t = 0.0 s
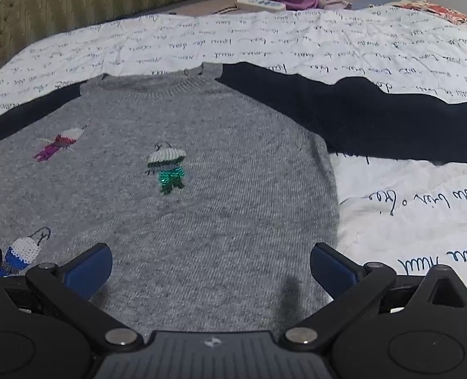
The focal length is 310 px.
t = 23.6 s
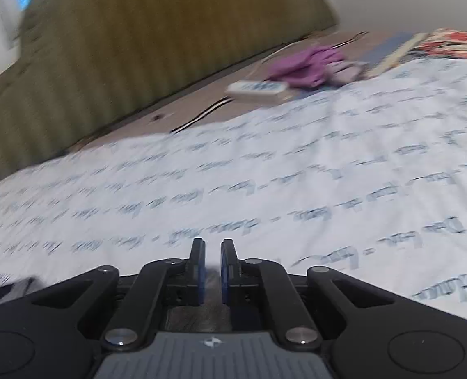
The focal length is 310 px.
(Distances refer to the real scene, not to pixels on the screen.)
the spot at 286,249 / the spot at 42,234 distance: 338 mm
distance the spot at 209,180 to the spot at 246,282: 294 mm
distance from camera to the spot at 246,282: 93 mm
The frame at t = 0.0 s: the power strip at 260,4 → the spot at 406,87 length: 683 mm
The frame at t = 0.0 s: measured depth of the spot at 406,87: 358 mm
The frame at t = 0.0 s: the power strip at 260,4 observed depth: 851 mm
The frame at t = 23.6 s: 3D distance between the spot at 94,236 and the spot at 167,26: 905 mm
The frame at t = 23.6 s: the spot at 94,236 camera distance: 344 mm
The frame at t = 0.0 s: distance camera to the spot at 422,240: 192 mm
